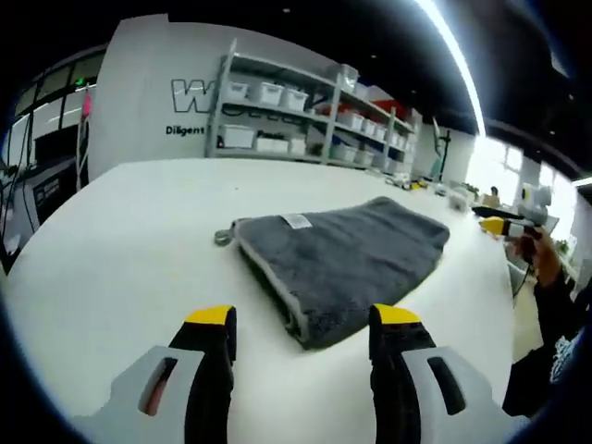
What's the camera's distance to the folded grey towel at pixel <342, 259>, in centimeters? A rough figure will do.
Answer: The folded grey towel at pixel <342, 259> sits 19 centimeters from the camera.
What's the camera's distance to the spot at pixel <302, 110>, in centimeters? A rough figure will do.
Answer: The spot at pixel <302, 110> sits 213 centimeters from the camera.
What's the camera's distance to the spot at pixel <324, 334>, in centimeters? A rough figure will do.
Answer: The spot at pixel <324, 334> sits 12 centimeters from the camera.
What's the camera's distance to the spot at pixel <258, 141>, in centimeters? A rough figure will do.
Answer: The spot at pixel <258, 141> sits 230 centimeters from the camera.
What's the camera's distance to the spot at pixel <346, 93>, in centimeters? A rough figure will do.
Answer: The spot at pixel <346, 93> sits 240 centimeters from the camera.
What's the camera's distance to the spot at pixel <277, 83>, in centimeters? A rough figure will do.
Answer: The spot at pixel <277, 83> sits 230 centimeters from the camera.
